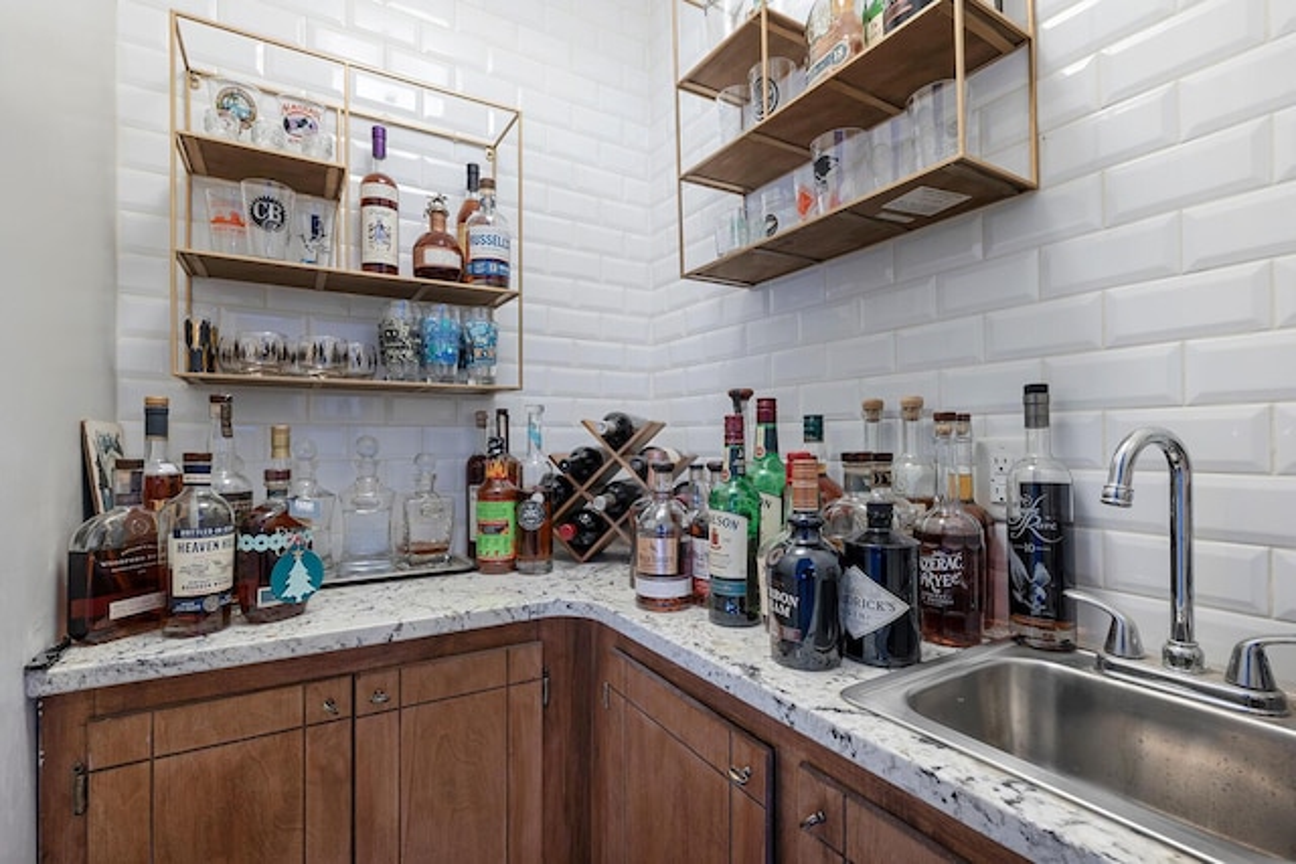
<question>Not the length, the width: how wide is the liquor bottle at (1041, 535), in centimetres?</question>
<answer>Roughly 6.7 cm.</answer>
<question>Of the faucet spout and the small glass cup at (268, 215), which one is farther from the camera?</question>
<answer>The small glass cup.</answer>
<question>Estimate the physical length of the upper wooden shelf at (335, 278) from the picture. (Unit: centimetres)</question>
<answer>Roughly 52.1 cm.</answer>
<question>Can you tell me whether the liquor bottle at (1041, 535) or the faucet spout is the bigger object?</question>
<answer>The liquor bottle.</answer>
<question>Work out how far the liquor bottle at (1041, 535) is from the camera's viewpoint. (Unit: centimetres)</question>
<answer>Roughly 80.7 cm.</answer>
<question>I'm curious how long the small glass cup at (268, 215) is. (Unit: centimetres)</question>
<answer>Roughly 11.8 cm.</answer>
